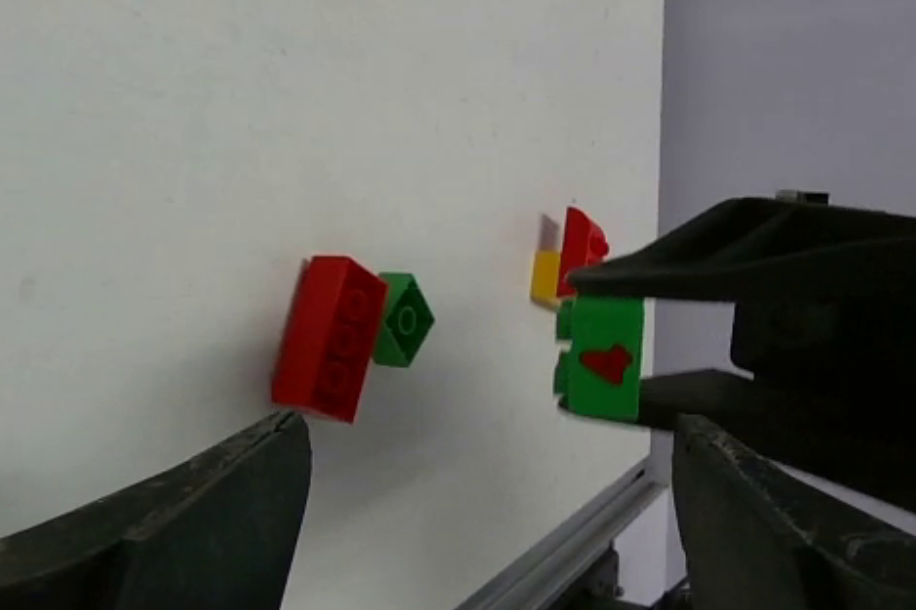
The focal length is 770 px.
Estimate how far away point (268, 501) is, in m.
0.13
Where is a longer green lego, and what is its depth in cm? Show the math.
Position in the image: (600, 366)
Edges: (594, 417), (602, 298)
Size in pixels = √((602 - 594)² + (417 - 298)²) = 119 px
True size ≈ 3.3 cm
Distance = focal length · true size / size in pixels = 770 · 3.3 / 119 = 21.4 cm
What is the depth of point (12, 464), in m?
0.22
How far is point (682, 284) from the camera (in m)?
0.21
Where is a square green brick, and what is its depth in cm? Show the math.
Position in the image: (405, 317)
Edges: (401, 367), (409, 273)
Size in pixels = √((409 - 401)² + (367 - 273)²) = 94 px
True size ≈ 4.3 cm
Distance = focal length · true size / size in pixels = 770 · 4.3 / 94 = 35.2 cm
